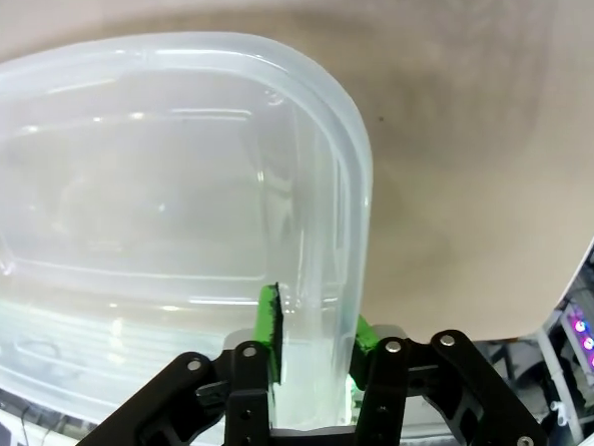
> Give me the range from the camera to point (x=124, y=119). In cm, please. A rough figure will do.
18 cm
> Let me know whether point (x=381, y=61) is farther from the camera than 30 cm. (Y/N)
N
> Given point (x=592, y=229) and point (x=354, y=66), return the one closer to the camera.
point (x=354, y=66)
> What's the depth to point (x=415, y=6), in cm? A rough figure will do.
14 cm
> please estimate depth for point (x=444, y=146)
In cm, please. A rough figure will do.
18 cm
